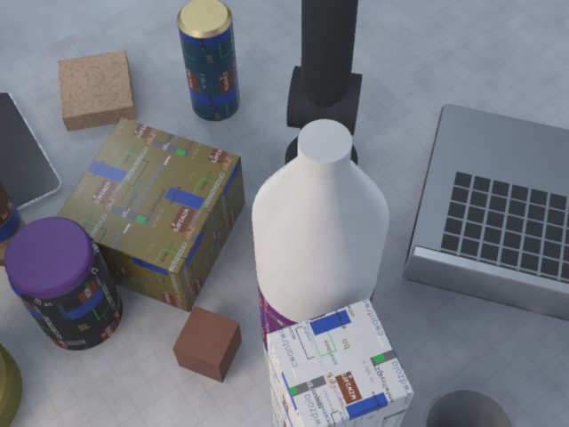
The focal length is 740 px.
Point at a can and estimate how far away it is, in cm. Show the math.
Position in the image: (210, 59)
Opposite edges: (184, 62), (235, 58)
Apparent size = √((235 - 184)² + (62 - 58)²) = 51 px
Real size ≈ 5.1 cm
Depth = focal length × real size / apparent size = 740 × 5.1 / 51 = 74.0 cm
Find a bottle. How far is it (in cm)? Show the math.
Position in the image: (316, 231)
Opposite edges: (254, 247), (385, 236)
Apparent size = √((385 - 254)² + (247 - 236)²) = 131 px
Real size ≈ 8.4 cm
Depth = focal length × real size / apparent size = 740 × 8.4 / 131 = 47.5 cm
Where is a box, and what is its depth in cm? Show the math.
Position in the image: (96, 90)
Opposite edges: (60, 96), (131, 85)
Apparent size = √((131 - 60)² + (96 - 85)²) = 72 px
Real size ≈ 7.7 cm
Depth = focal length × real size / apparent size = 740 × 7.7 / 72 = 79.1 cm
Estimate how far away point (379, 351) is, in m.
0.459
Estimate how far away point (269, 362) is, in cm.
50.3
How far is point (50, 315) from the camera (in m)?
0.601
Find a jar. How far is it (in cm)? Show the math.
Position in the image: (64, 283)
Opposite edges: (28, 309), (101, 256)
Apparent size = √((101 - 28)² + (309 - 256)²) = 90 px
Real size ≈ 7.2 cm
Depth = focal length × real size / apparent size = 740 × 7.2 / 90 = 59.2 cm
